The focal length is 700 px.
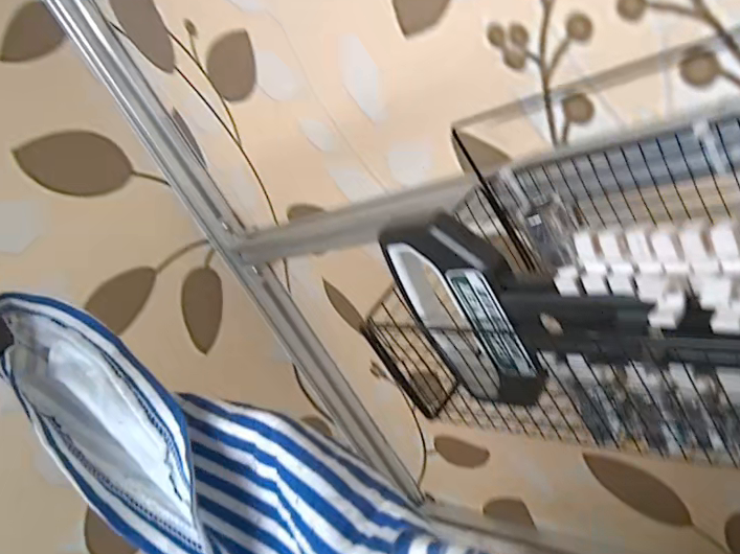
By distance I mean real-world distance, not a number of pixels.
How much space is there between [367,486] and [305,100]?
20.44 inches

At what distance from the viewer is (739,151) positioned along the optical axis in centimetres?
36.1

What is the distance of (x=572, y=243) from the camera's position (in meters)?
0.311

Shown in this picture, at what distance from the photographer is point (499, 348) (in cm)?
38.8

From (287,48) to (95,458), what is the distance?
0.397 metres

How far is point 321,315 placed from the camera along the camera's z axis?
2.964ft

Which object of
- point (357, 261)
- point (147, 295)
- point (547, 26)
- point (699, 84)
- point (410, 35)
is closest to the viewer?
point (699, 84)

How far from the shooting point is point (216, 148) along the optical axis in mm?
850

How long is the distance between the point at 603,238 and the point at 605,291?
0.025m

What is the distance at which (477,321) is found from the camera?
1.269ft

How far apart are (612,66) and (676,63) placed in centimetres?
4.2

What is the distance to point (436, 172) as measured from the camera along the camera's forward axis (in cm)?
59.4

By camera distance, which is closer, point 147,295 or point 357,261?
point 357,261

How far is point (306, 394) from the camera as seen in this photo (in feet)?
3.236

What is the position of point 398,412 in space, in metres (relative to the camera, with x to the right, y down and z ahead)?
(0.046, 0.166, 0.916)

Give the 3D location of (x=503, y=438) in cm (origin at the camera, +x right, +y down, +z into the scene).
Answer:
(15.6, 17.0, 76.9)

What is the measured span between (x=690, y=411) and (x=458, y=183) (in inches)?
11.96

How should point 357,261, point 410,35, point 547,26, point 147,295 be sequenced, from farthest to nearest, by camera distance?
point 147,295, point 357,261, point 410,35, point 547,26

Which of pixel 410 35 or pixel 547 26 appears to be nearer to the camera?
pixel 547 26

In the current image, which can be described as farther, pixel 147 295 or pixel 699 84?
pixel 147 295

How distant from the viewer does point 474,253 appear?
36.5 centimetres

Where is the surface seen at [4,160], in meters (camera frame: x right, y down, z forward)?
(-0.376, -0.116, 0.817)

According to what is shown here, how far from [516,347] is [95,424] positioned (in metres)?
0.212
